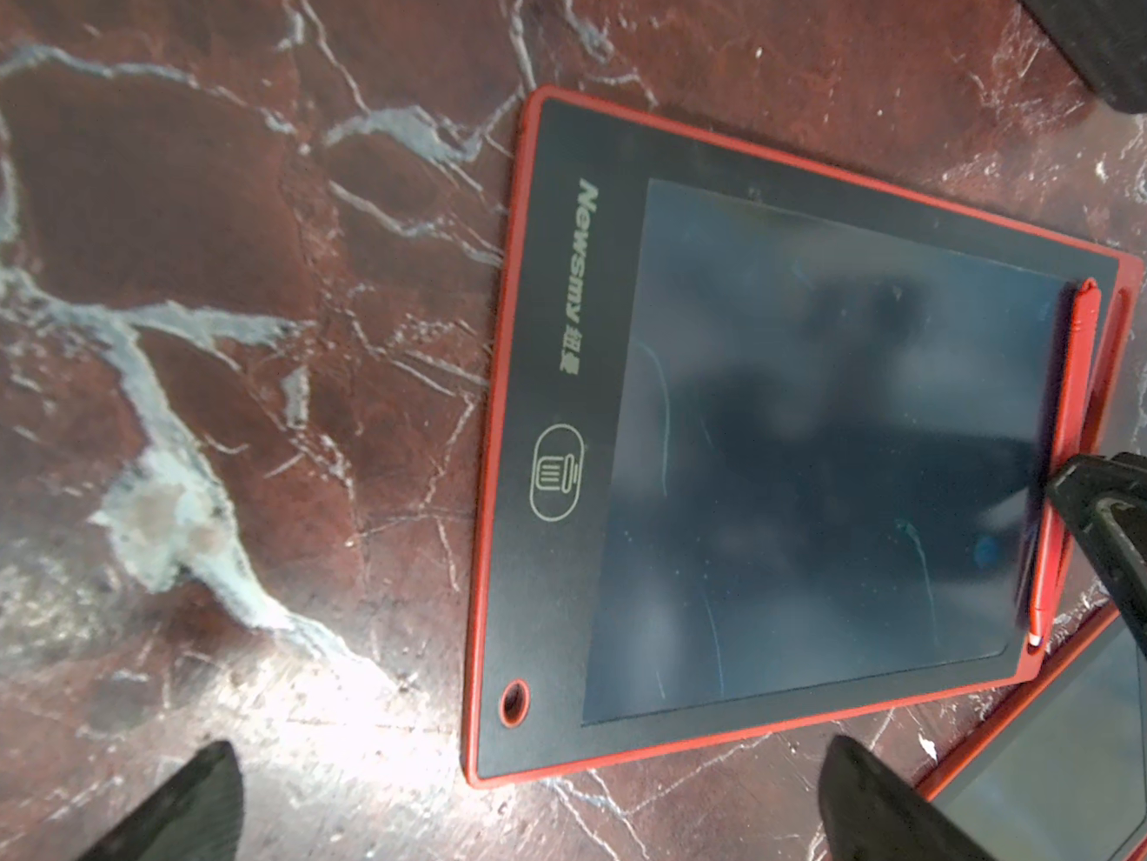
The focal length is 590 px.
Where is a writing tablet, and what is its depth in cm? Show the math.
Position in the image: (805, 363)
Opposite edges: (770, 729), (833, 169)
Apparent size = sqrt((833 - 770)**2 + (729 - 169)**2) = 564 px
Actual size ~ 14.3 cm
Distance from the camera = focal length * actual size / apparent size = 590 * 14.3 / 564 = 15.0 cm
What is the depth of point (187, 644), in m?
0.111
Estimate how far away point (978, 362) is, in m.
0.174
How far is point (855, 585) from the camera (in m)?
0.172
